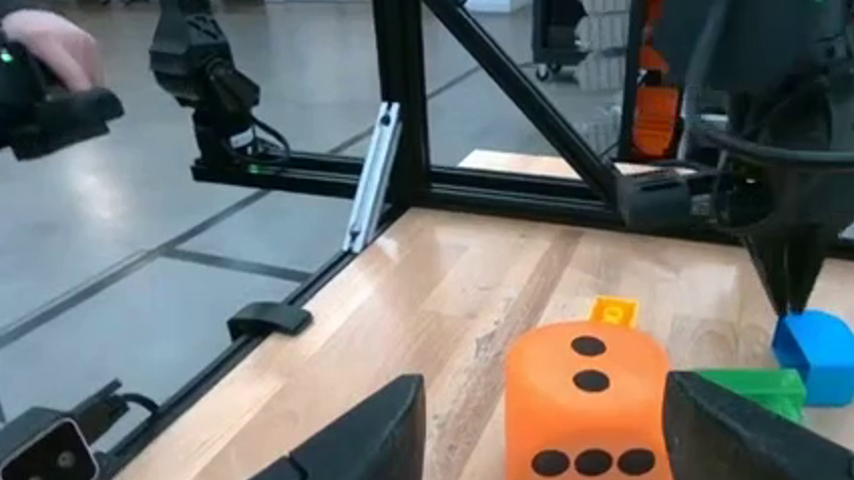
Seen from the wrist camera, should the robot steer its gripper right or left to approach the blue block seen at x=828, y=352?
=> right
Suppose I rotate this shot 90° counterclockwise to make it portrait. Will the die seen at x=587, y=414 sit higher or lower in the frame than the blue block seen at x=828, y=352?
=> lower
